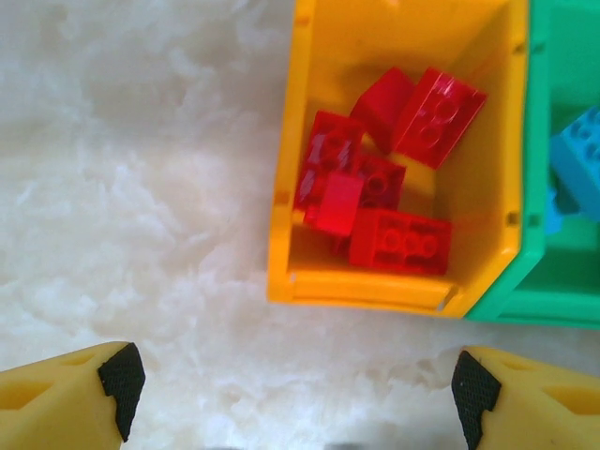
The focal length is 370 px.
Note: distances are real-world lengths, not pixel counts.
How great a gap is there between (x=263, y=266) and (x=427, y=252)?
0.10m

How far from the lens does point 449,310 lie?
0.715 ft

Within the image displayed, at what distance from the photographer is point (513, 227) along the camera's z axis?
0.587 feet

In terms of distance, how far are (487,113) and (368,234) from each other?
9.3 cm

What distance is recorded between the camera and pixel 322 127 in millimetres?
232

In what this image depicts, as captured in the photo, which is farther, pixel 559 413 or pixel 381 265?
pixel 381 265

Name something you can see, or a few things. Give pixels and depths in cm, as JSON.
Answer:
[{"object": "bare table", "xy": [141, 187], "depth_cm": 24.8}, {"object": "green bin", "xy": [534, 187], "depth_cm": 17.9}]

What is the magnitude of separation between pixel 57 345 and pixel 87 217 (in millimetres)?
86

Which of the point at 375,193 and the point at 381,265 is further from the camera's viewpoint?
the point at 375,193

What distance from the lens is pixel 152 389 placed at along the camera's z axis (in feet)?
0.78

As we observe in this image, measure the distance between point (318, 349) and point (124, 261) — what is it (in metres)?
0.14

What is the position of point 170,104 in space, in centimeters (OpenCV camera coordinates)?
(-8.5, -8.5, 25.3)

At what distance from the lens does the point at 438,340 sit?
25.2cm

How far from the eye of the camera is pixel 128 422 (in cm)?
9.0

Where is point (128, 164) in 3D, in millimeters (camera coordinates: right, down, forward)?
(-112, -43, 249)

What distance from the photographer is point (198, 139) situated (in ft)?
0.83

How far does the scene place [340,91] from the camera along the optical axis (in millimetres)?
257

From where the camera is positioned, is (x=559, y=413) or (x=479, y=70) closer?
(x=559, y=413)
